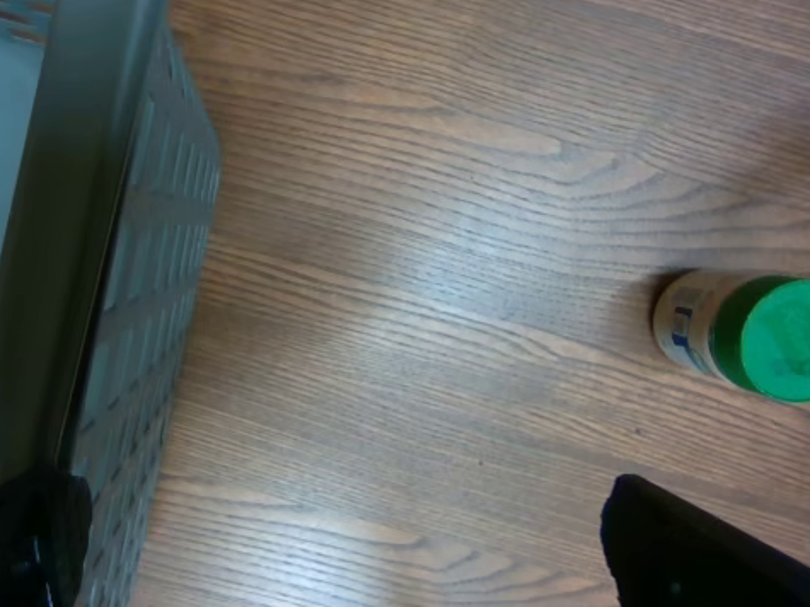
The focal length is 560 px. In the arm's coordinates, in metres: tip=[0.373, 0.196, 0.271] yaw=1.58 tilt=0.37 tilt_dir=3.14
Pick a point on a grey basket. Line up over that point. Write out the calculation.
Grey basket: at (96, 242)
Where the gripper would land: (336, 315)
Gap right in the picture ~ -0.047 m
Gap up in the picture ~ 0.043 m
Picture right, in the arm's axes = (cos(yaw), sin(yaw)) = (cos(1.58), sin(1.58)) = (-0.009, 1.000)
Picture up, in the arm's axes = (-sin(yaw), cos(yaw)) = (-1.000, -0.009)
Move = gap right * picture right + gap up * picture up = -0.047 * (-0.009, 1.000) + 0.043 * (-1.000, -0.009) = (-0.043, -0.047) m
New position = tip + move = (0.373, 0.196) + (-0.043, -0.047) = (0.330, 0.149) m
Distance to move = sqrt((-0.043)**2 + (-0.047)**2) = 0.064 m
Lined up before the move (within 0.02 m)? 0.064 >= 0.02, so no
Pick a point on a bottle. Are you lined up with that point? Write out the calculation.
Bottle: at (768, 331)
Where the gripper would land: (336, 315)
Gap right in the picture ~ 0.225 m
Gap up in the picture ~ 0.004 m
Picture right, in the arm's axes = (cos(yaw), sin(yaw)) = (cos(1.58), sin(1.58)) = (-0.009, 1.000)
Picture up, in the arm's axes = (-sin(yaw), cos(yaw)) = (-1.000, -0.009)
Move = gap right * picture right + gap up * picture up = 0.225 * (-0.009, 1.000) + 0.004 * (-1.000, -0.009) = (-0.006, 0.225) m
New position = tip + move = (0.373, 0.196) + (-0.006, 0.225) = (0.367, 0.421) m
Distance to move = sqrt((-0.006)**2 + 0.225**2) = 0.225 m
Lined up (within 0.02 m)? 0.225 >= 0.02, so no
